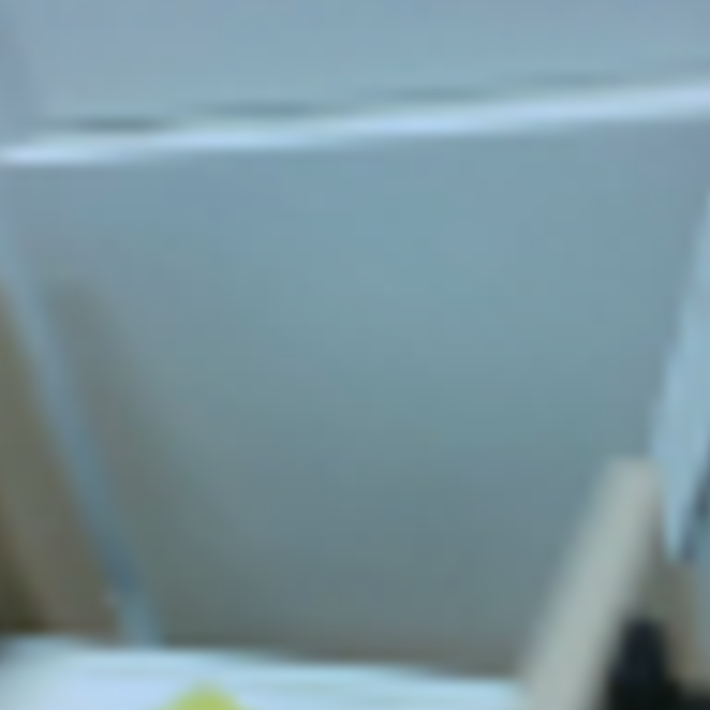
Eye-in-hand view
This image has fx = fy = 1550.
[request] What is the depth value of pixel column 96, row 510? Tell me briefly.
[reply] 63.0 centimeters from the camera.
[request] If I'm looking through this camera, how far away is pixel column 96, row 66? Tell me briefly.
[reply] Maybe 54.5 centimeters.
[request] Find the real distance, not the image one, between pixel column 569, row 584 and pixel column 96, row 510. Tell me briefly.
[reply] ~30.0 centimeters
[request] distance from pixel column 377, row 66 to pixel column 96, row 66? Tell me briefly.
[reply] Just about 10.0 centimeters.
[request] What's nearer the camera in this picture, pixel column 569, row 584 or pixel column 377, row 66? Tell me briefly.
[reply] I'd say pixel column 569, row 584.
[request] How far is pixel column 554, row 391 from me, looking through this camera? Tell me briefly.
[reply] It's roughly 52.5 centimeters from the lens.
